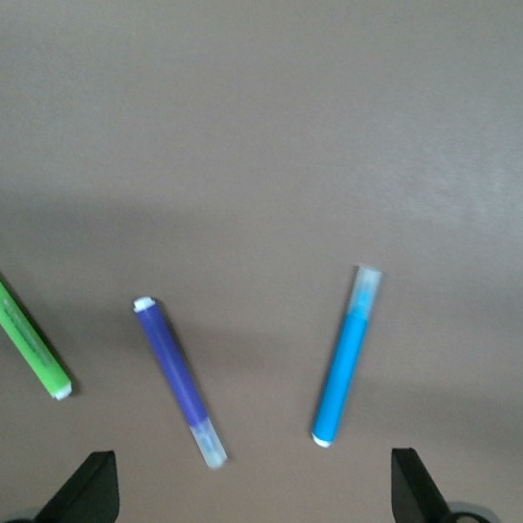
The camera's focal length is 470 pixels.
Were the wrist camera rolled upside down about its lens axis, would the blue marker seen at [343, 360] show up to the right or left of the purple marker seen at [177, 378]? -> Left.
To separate the purple marker seen at [177, 378] from the blue marker seen at [343, 360] by inserting the gripper between them, on which side of the purple marker seen at [177, 378] does it enter in the image, left or right? -> Right.
